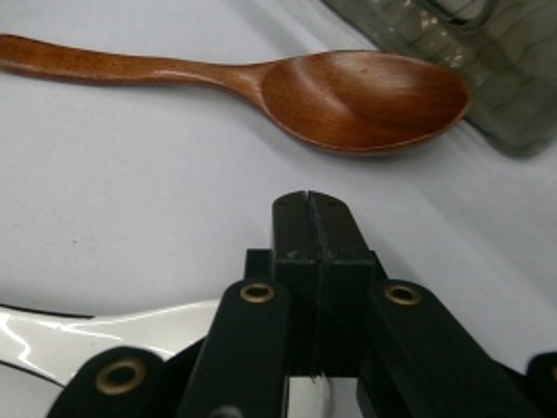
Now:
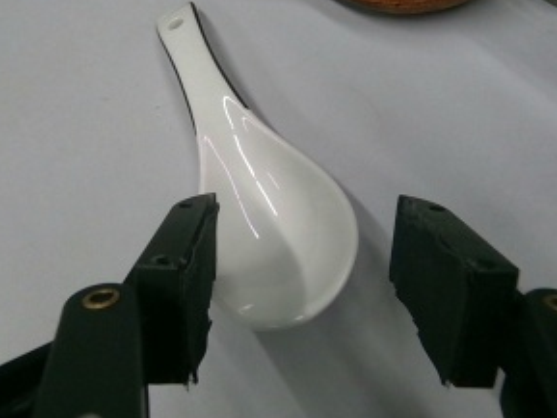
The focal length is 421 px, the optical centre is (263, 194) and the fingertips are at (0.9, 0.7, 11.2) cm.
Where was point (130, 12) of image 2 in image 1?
[53, 117]
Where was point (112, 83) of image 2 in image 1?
[27, 207]
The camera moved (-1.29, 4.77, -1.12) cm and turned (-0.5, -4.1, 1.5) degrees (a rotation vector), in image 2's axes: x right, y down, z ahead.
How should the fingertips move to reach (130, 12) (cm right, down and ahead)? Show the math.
Same point in image 1: (53, 117)
Lens distortion: small
Corrected for the turn = (53, 117) rotated by (0.5, 4.1, -1.5) degrees = (87, 121)
Parallax in y = 121 - 12 = 109 px
Pixels from centre = 121 - 194 = -73 px
Depth = (focal length * move down - pixels from centre * move ahead) / parallax = (421 * 4.77 - (-73) * (-1.12)) / 109 = (2008.17 - 81.76) / 109 = 1926.41 / 109 = 17.7 cm
Right of the camera = (x - centre x) * depth / focal length = (130 - 263) * 17.7 / 421 = -5.6 cm
Down from the camera = (y - centre y) * depth / focal length = (12 - 194) * 17.7 / 421 = -7.7 cm
From the fingertips = (right, down, depth) - fingertips = (-5.6, -7.7, 17.7) - (0.9, 0.7, 11.2) = (-6.5, -8.4, 6.5) cm
If I closed now, would that point be between the fingertips? no
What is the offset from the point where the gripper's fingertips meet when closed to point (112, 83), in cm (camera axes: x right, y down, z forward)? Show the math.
Same point in image 1: (27, 207)
Lens distortion: small
Corrected for the turn = (27, 207) rotated by (0.5, 4.1, -1.5) degrees = (66, 208)
Parallax in y = 208 - 83 = 125 px
Pixels from centre = 208 - 194 = 14 px
Depth = (focal length * move down - pixels from centre * move ahead) / parallax = (421 * 4.77 - 14 * (-1.12)) / 125 = (2008.17 - (-15.68)) / 125 = 2023.85 / 125 = 16.2 cm
Right of the camera = (x - centre x) * depth / focal length = (112 - 263) * 16.2 / 421 = -5.8 cm
Down from the camera = (y - centre y) * depth / focal length = (83 - 194) * 16.2 / 421 = -4.3 cm
From the fingertips = (right, down, depth) - fingertips = (-5.8, -4.3, 16.2) - (0.9, 0.7, 11.2) = (-6.7, -5.0, 5.0) cm
If I closed now, would that point be between the fingertips? no
